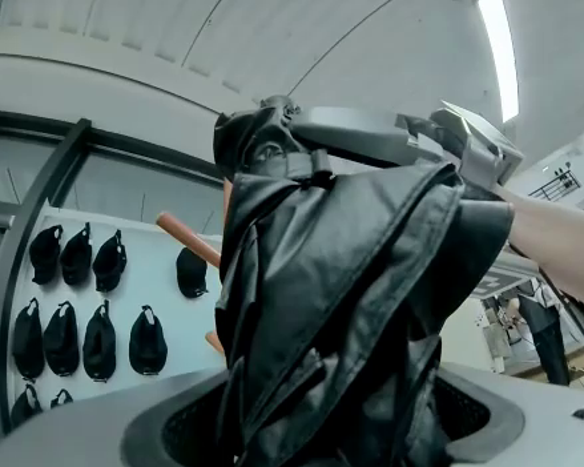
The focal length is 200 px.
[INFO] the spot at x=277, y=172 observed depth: 12.1 cm
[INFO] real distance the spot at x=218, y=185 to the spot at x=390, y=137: 151.5 cm
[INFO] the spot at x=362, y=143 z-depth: 12.9 cm
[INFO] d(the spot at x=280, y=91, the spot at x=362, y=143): 153.8 cm
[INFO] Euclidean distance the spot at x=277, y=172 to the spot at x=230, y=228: 4.6 cm
